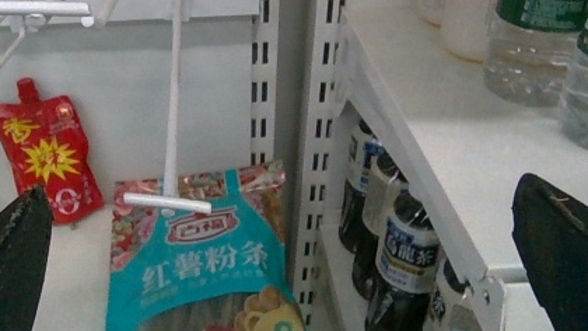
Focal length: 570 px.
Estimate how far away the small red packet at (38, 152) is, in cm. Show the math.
Actual span ≈ 8.8 cm
Endpoints: (11, 163), (86, 136)
Span in pixels = √((86 - 11)² + (163 - 136)²) = 80 px
Depth = focal length × actual span / span in pixels = 570 × 8.8 / 80 = 62.7 cm
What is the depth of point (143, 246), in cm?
59.2
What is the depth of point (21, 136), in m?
0.60
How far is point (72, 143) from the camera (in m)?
0.62
